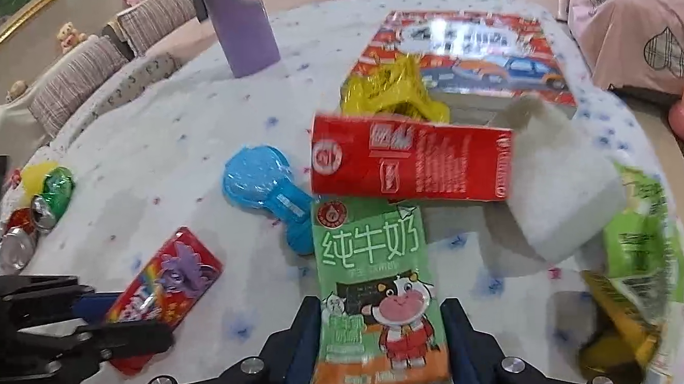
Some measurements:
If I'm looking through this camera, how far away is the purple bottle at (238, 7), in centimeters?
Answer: around 25.4 centimeters
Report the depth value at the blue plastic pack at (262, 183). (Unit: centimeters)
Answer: around 18.3 centimeters
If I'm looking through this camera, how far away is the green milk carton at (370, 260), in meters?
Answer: around 0.116 meters
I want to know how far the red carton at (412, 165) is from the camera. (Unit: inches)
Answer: around 4.6 inches
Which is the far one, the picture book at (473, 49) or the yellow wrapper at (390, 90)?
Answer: the picture book
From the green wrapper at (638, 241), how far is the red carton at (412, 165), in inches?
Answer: around 4.4 inches
